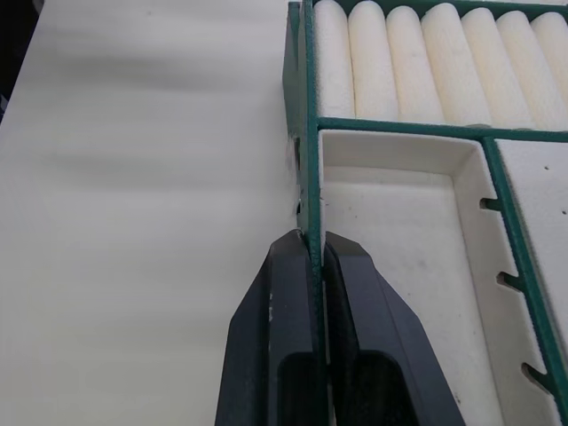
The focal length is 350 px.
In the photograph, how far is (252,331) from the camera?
0.062 metres

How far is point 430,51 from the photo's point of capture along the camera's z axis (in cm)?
13.6

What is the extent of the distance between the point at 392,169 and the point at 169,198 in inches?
4.97

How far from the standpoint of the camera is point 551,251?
94 millimetres

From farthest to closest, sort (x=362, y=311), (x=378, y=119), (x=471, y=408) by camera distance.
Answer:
(x=378, y=119) > (x=471, y=408) > (x=362, y=311)

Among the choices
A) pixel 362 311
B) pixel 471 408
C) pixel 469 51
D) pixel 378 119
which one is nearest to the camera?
pixel 362 311

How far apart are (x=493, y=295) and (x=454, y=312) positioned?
0.040 feet

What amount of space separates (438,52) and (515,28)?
40 mm

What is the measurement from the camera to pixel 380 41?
131mm

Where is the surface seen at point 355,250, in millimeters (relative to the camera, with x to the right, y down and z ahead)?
(17, 8, 80)

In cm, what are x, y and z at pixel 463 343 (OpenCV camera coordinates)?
(5.4, 3.8, 10.2)

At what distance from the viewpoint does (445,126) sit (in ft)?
0.367

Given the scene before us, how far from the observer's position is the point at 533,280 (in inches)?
3.58

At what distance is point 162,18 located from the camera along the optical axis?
0.862ft

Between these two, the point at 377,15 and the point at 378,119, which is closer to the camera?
the point at 378,119

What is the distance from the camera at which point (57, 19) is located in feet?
0.841

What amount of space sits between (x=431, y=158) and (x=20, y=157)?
22.2 centimetres

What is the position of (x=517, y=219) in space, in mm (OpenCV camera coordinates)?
(68, 1, 99)

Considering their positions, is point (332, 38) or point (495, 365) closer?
point (495, 365)

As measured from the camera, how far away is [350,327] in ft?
0.204

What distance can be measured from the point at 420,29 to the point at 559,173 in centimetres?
7.7

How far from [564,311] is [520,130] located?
0.061 meters
